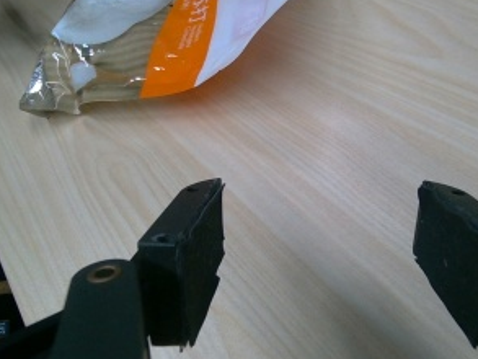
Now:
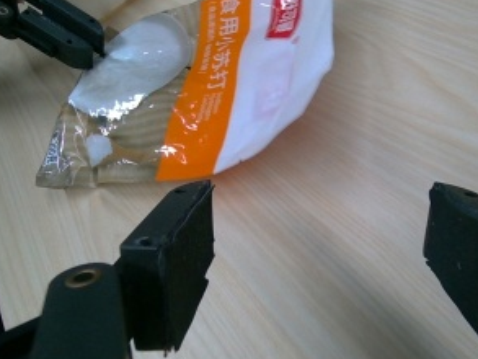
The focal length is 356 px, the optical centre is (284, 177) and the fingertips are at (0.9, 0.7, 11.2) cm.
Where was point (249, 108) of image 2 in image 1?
[227, 33]
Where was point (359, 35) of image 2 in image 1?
out of view
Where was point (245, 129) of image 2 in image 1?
[224, 49]
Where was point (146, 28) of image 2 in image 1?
out of view
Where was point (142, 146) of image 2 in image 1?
[126, 70]
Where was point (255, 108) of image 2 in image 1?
[233, 33]
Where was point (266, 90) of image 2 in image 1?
[244, 17]
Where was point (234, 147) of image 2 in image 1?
[213, 64]
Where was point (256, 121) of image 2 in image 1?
[234, 42]
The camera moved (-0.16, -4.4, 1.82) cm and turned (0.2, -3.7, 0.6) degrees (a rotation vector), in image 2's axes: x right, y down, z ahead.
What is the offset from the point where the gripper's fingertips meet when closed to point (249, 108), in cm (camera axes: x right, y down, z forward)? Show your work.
In image 1: (227, 33)
Lens distortion: small
Corrected for the turn = (227, 33) rotated by (-0.2, 3.7, -0.6) degrees = (249, 36)
Parallax in y = 36 − 108 = -72 px
Pixels from centre = 36 − 177 = -141 px
Depth = (focal length × move down − pixels from centre × move ahead) ÷ parallax = (356 × (-4.4) − (-141) × 1.82) ÷ (-72) = (-1566.4 − (-256.62)) ÷ (-72) = -1309.78 ÷ (-72) = 18.2 cm
Right of the camera = (x − centre x) × depth ÷ focal length = (249 − 284) × 18.2 ÷ 356 = -1.8 cm
Down from the camera = (y − centre y) × depth ÷ focal length = (108 − 177) × 18.2 ÷ 356 = -3.5 cm
Offset = (right, down, depth) − fingertips = (-1.8, -3.5, 18.2) − (0.9, 0.7, 11.2) = (-2.7, -4.2, 7.0) cm
Between the fingers? no
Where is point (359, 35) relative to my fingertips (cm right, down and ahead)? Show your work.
In image 1: out of view, so can't triangulate
Depth ≈ 22.8 cm
Right of the camera = (x − centre x) × depth ÷ focal length = (359 − 284) × 22.8 ÷ 356 = 4.8 cm
Down from the camera = (y − centre y) × depth ÷ focal length = (35 − 177) × 22.8 ÷ 356 = -9.1 cm
Offset = (right, down, depth) − fingertips = (4.8, -9.1, 22.8) − (0.9, 0.7, 11.2) = (3.9, -9.8, 11.6) cm
Between the fingers? no
